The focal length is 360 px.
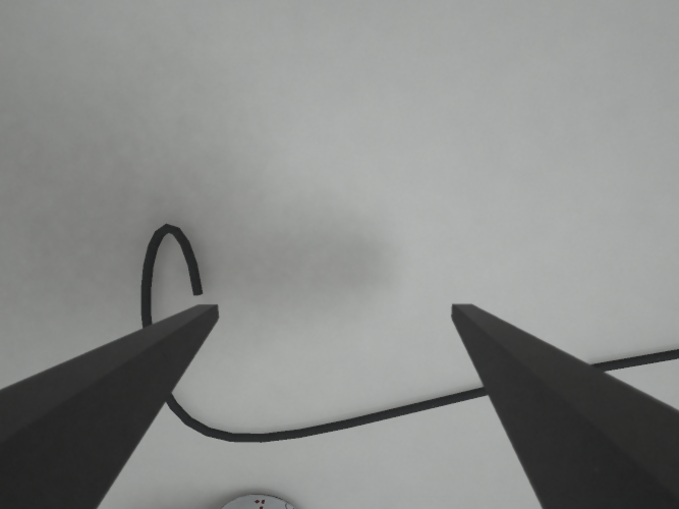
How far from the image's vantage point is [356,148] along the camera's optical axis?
18.0cm

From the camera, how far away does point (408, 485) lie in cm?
22.8

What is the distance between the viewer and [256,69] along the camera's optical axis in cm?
17.4

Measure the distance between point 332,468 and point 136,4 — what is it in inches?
10.75

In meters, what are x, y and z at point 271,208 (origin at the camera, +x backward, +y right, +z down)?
(-0.190, -0.035, -0.024)

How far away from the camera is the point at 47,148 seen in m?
0.188

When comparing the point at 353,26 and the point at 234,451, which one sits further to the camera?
the point at 234,451

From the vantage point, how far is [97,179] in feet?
0.627

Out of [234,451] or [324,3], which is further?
[234,451]

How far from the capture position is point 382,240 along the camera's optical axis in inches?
7.51

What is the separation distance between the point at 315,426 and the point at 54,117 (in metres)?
0.218

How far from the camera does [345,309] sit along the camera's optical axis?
0.202 metres

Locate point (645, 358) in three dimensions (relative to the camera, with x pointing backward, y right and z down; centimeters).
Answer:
(-19.5, 16.9, 5.7)

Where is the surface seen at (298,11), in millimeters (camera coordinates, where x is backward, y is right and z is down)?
(-167, -18, -112)

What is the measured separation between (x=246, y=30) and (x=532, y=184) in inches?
6.20

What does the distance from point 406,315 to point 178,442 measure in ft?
0.539

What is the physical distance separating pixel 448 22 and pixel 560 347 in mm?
179

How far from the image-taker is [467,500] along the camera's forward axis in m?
0.229

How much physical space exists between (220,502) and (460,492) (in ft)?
0.512

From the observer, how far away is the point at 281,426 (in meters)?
0.222
